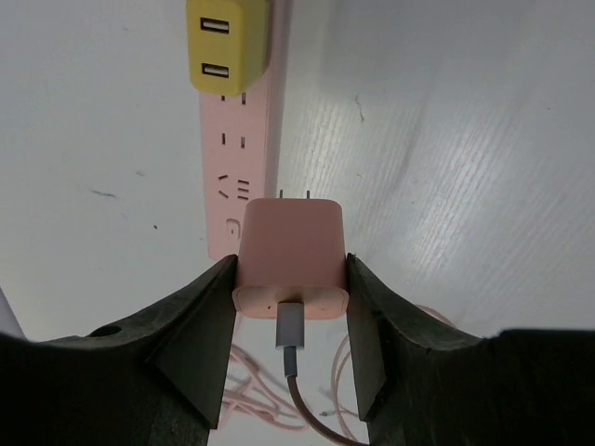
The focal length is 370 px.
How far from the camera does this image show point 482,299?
29.7 centimetres

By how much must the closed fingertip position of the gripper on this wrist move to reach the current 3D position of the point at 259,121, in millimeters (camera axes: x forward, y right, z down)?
(68, -21, -78)

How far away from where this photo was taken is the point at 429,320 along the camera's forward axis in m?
0.085

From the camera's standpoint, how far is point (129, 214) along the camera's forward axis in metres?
0.320

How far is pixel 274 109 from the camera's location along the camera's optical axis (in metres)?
0.229

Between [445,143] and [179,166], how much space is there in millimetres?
192

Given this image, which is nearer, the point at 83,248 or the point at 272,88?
the point at 272,88

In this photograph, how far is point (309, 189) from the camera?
26.9 centimetres

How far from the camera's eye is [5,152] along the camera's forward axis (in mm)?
307

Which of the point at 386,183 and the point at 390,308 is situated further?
the point at 386,183

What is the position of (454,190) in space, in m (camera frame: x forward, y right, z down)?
(0.248, 0.102, -0.021)

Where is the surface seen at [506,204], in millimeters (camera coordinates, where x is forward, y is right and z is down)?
(246, 137, -11)

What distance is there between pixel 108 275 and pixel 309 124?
27.4 centimetres

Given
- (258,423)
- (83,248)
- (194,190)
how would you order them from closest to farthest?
(194,190) < (83,248) < (258,423)

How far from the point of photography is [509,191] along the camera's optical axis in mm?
241

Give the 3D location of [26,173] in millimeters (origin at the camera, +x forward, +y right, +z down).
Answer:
(316, -244, -42)

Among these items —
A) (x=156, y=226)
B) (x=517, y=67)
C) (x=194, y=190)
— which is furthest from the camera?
(x=156, y=226)

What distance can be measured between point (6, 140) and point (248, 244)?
289 millimetres

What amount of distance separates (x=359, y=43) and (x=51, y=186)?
287 millimetres

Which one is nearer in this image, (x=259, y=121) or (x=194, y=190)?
(x=259, y=121)

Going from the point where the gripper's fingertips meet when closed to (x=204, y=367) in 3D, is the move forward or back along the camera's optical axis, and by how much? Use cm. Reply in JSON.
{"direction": "back", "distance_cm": 5.2}

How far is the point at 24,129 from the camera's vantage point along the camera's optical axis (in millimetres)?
289

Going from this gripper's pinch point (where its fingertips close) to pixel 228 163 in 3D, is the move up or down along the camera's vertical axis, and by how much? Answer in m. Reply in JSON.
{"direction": "up", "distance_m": 0.056}

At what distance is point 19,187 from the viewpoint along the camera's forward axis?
0.327 meters

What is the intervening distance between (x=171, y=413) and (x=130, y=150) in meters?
0.251

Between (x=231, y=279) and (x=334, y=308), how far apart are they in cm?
3.9

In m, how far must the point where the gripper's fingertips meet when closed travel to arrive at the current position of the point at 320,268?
0.023
